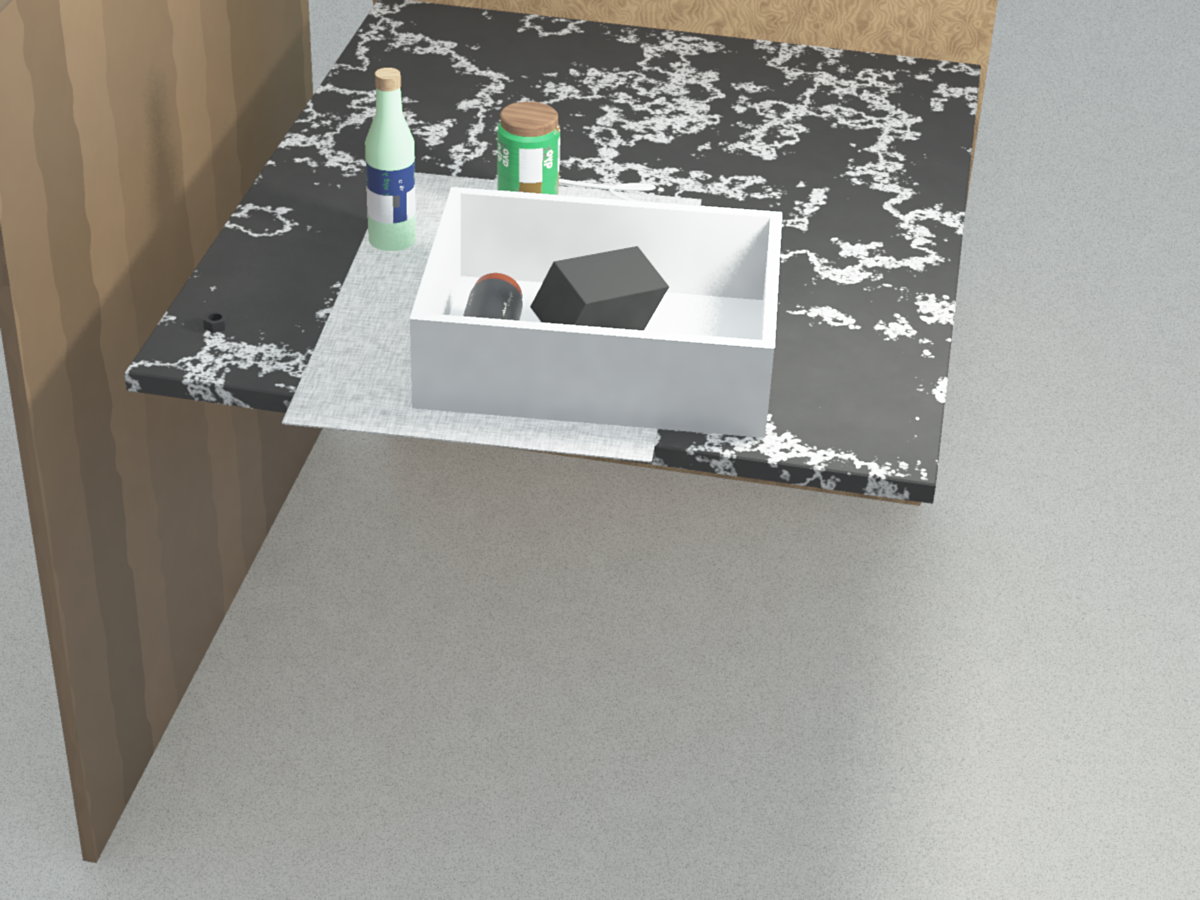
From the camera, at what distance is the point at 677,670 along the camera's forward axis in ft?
10.862

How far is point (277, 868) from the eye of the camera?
2.950 meters

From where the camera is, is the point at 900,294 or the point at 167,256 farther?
the point at 167,256

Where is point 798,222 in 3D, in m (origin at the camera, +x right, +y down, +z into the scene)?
(0.260, -0.297, 2.787)

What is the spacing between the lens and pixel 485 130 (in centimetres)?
296.7

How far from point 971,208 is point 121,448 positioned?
2.287 metres

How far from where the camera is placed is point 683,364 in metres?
2.340

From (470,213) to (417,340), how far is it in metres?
0.288

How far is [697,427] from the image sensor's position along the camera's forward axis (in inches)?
93.97

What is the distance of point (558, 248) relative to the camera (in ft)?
8.539

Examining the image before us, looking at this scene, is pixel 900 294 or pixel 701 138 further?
pixel 701 138

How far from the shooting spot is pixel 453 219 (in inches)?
99.63

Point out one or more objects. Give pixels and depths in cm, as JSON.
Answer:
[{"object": "box", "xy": [601, 291], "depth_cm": 244.4}]

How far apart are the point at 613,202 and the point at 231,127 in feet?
2.532

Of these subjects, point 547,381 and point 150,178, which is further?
point 150,178

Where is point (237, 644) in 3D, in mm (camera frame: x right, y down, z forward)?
(-565, 303, 3325)

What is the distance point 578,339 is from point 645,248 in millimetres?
296

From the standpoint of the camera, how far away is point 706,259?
2.592 meters
